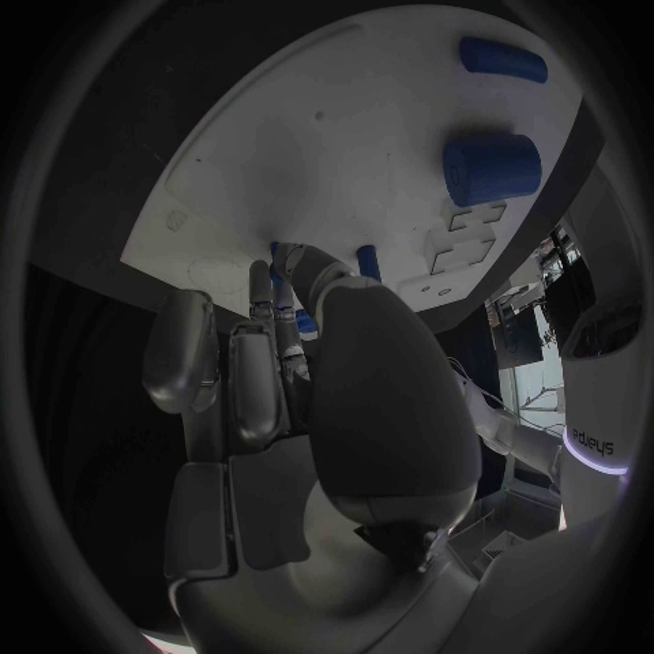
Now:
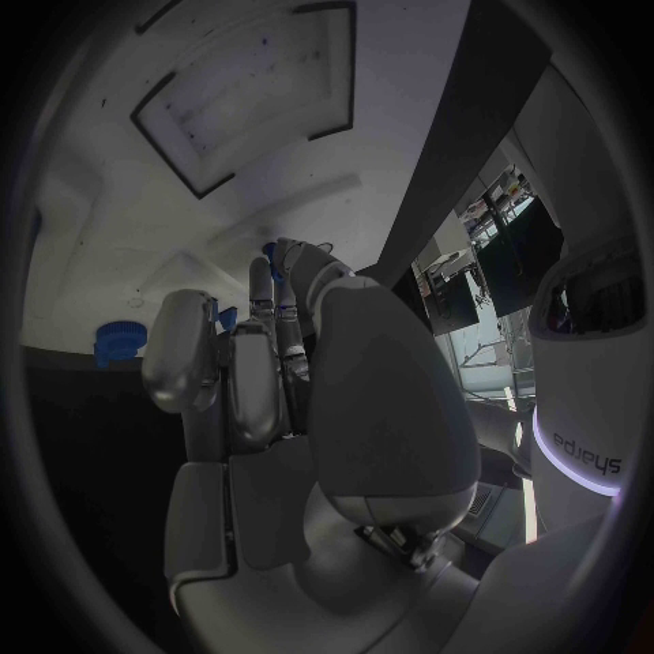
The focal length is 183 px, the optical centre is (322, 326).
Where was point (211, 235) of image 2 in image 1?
[407, 279]
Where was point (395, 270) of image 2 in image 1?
[471, 305]
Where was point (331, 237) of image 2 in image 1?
[451, 286]
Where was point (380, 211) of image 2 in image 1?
[477, 274]
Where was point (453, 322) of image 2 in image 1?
[518, 356]
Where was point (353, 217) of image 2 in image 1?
[465, 278]
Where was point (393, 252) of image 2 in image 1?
[477, 293]
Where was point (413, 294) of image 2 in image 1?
[483, 325]
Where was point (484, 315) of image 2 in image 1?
[550, 354]
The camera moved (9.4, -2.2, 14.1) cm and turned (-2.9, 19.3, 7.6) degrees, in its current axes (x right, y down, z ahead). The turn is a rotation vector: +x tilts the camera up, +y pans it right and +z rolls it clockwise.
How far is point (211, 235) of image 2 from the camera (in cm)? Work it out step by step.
Same point in image 1: (407, 279)
Lens distortion: too large to triangulate
Depth: about 9.8 cm
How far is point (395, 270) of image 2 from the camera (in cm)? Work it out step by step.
Same point in image 1: (471, 305)
Lens distortion: too large to triangulate
Depth: about 34.6 cm
